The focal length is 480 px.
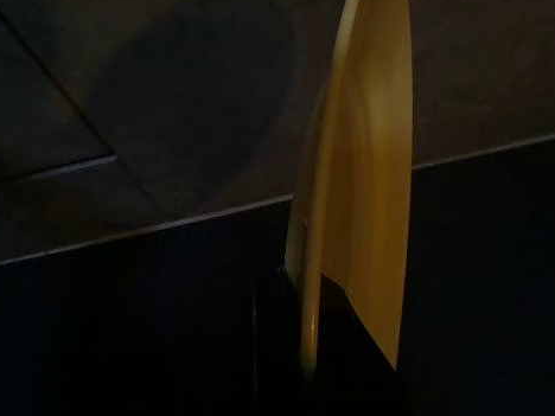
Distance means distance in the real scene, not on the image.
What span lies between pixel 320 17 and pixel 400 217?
0.464 feet

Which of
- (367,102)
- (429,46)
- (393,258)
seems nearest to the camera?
(367,102)

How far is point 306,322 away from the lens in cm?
7.5

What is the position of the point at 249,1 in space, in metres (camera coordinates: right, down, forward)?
(-0.016, -0.116, 0.268)

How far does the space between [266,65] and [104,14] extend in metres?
0.122

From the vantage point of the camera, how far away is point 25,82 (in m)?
0.282

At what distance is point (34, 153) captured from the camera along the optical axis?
0.370 meters

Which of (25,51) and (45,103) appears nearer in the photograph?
(25,51)

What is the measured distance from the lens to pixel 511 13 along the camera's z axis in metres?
0.358

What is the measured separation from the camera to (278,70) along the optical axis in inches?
13.60

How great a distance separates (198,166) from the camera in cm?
49.3

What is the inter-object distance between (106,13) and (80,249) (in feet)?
1.816

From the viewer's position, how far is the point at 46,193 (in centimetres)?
45.7

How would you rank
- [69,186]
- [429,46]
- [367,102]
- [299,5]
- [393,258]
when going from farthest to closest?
[69,186], [429,46], [299,5], [393,258], [367,102]

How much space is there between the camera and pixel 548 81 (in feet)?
1.677

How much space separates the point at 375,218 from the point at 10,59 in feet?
0.712

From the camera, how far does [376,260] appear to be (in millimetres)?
220

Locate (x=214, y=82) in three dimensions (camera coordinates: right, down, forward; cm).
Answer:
(-4.6, -8.9, 33.9)

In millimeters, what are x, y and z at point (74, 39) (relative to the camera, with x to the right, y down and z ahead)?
(-113, -93, 258)

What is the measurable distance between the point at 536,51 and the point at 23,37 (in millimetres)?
409

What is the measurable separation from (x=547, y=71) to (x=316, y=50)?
0.284 m

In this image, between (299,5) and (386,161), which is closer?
(386,161)

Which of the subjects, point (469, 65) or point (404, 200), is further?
point (469, 65)
